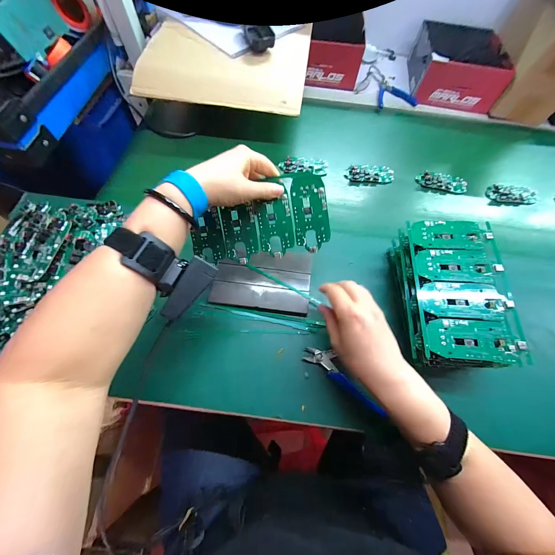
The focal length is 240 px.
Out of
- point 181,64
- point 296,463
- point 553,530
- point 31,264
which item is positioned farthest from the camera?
point 296,463

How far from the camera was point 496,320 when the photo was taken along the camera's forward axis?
11.43 inches

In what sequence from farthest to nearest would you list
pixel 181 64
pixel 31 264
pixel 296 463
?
pixel 296 463 → pixel 181 64 → pixel 31 264

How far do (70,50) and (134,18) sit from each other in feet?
0.494

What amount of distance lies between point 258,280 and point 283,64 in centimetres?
44.7

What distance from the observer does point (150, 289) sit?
0.235 meters

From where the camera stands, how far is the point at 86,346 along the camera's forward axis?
0.620 ft

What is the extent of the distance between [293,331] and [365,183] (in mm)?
339

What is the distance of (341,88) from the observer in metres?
0.614

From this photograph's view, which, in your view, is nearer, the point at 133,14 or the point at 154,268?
the point at 154,268

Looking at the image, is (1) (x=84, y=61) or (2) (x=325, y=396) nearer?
(2) (x=325, y=396)

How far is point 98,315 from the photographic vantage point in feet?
0.638

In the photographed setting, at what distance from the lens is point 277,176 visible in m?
0.317

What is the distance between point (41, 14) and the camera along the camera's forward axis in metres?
0.451

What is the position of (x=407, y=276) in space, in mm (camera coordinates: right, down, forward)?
(182, -1, 343)

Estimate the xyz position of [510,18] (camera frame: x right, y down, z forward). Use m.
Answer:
(0.545, -0.606, 0.569)

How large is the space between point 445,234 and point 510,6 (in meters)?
0.682

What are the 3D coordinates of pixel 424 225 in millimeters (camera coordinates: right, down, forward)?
(210, -74, 347)

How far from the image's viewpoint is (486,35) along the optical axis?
1.952 feet

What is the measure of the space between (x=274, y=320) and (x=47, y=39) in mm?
679

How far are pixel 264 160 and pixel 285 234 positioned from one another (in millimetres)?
92

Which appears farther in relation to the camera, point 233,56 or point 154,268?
point 233,56

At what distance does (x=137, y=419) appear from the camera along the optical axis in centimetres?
49.0
